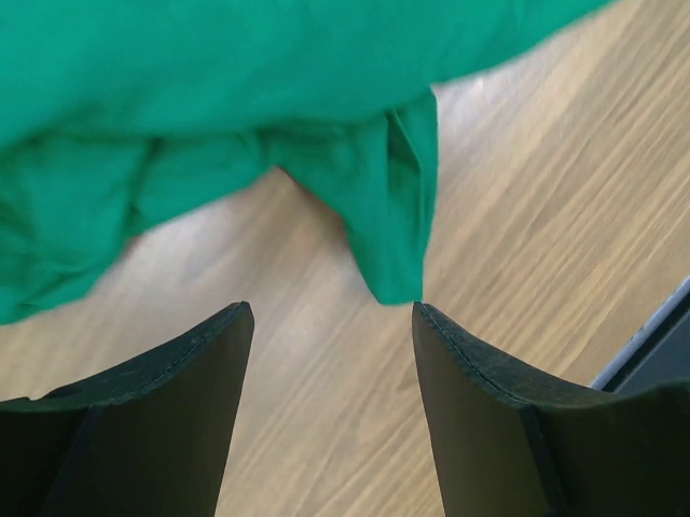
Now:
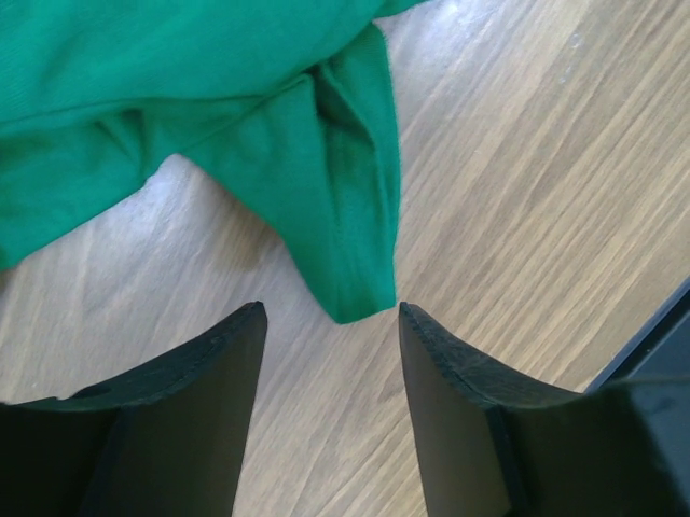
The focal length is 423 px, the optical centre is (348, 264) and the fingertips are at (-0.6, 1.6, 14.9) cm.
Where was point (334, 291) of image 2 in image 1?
[380, 279]
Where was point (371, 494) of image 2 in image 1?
[381, 483]
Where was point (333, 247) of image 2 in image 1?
[385, 240]
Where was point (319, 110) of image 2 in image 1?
[388, 143]
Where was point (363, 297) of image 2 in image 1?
[400, 289]
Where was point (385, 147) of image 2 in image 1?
[428, 174]
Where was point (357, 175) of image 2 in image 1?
[404, 193]
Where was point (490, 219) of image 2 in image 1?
[499, 241]
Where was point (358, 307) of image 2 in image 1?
[396, 295]
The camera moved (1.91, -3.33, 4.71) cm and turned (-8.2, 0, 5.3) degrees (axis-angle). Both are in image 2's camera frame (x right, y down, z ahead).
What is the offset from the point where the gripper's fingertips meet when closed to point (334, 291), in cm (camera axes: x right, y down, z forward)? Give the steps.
In image 1: (380, 279)
Lens distortion: small
Corrected for the turn = (380, 279) rotated by (8.2, 0, -5.3) degrees = (379, 215)
Parallax in y = 215 - 291 = -76 px
Pixels from centre = 215 - 264 = -49 px
Depth = (focal length · move down - pixels from centre · move ahead) / parallax = (423 · (-3.33) - (-49) · 4.71) / (-76) = (-1408.59 - (-230.79)) / (-76) = -1177.8 / (-76) = 15.5 cm
Right of the camera = (x - centre x) · depth / focal length = (334 - 348) · 15.5 / 423 = -0.5 cm
Down from the camera = (y - centre y) · depth / focal length = (291 - 264) · 15.5 / 423 = 1.0 cm
Offset = (right, down, depth) - fingertips = (-0.5, 1.0, 15.5) - (-0.6, 1.6, 14.9) = (0.1, -0.6, 0.6) cm
If I closed now, would that point be between the fingertips? maybe
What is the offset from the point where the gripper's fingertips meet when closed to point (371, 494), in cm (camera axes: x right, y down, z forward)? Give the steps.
In image 1: (381, 483)
Lens distortion: small
Corrected for the turn = (381, 483) rotated by (8.2, 0, -5.3) degrees = (395, 408)
Parallax in y = 408 - 494 = -86 px
Pixels from centre = 408 - 264 = 144 px
Depth = (focal length · move down - pixels from centre · move ahead) / parallax = (423 · (-3.33) - 144 · 4.71) / (-86) = (-1408.59 - 678.24) / (-86) = -2086.83 / (-86) = 24.3 cm
Right of the camera ≈ 1.4 cm
Down from the camera ≈ 13.4 cm
Offset = (right, down, depth) - fingertips = (1.4, 13.4, 24.3) - (-0.6, 1.6, 14.9) = (2.0, 11.8, 9.4) cm
If I closed now, would that point be between the fingertips? no
